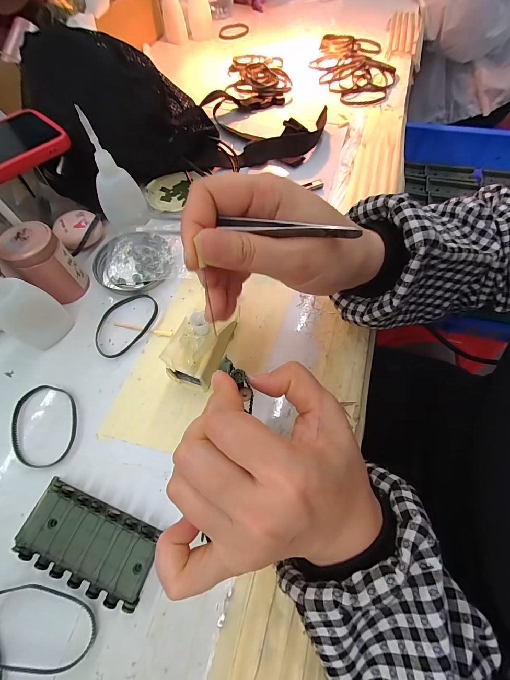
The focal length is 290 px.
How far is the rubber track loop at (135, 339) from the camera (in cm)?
27.6
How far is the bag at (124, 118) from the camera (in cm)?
33.1
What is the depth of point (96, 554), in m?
0.188
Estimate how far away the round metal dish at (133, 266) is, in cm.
30.7
